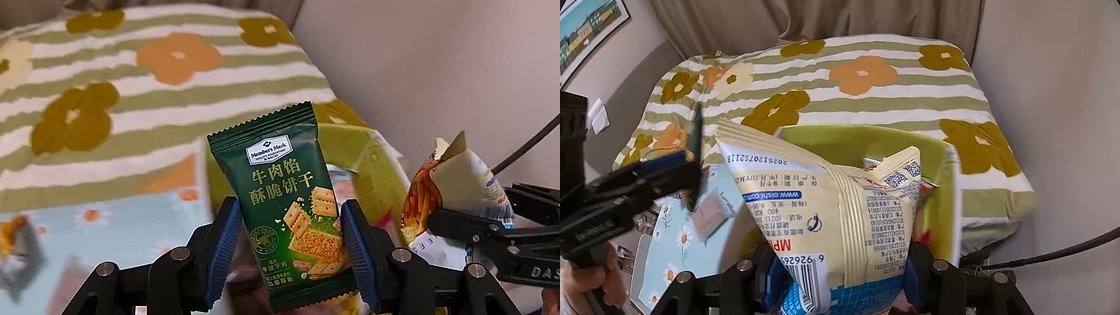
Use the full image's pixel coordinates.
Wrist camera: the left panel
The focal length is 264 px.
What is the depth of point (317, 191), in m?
0.118
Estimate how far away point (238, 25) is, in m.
1.020
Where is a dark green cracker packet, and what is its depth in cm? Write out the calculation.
Position in the image: (288, 193)
Endpoints: (244, 224), (334, 194)
Size in the image = sqrt((334 - 244)^2 + (224 - 194)^2) = 95 px
Actual size: about 4.4 cm
Depth = focal length * actual size / size in the image = 264 * 4.4 / 95 = 12.2 cm
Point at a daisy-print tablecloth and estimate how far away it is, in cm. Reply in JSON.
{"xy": [121, 227], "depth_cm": 28.4}
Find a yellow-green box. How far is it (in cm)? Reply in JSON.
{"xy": [343, 138], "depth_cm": 35.7}
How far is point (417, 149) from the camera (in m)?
0.817
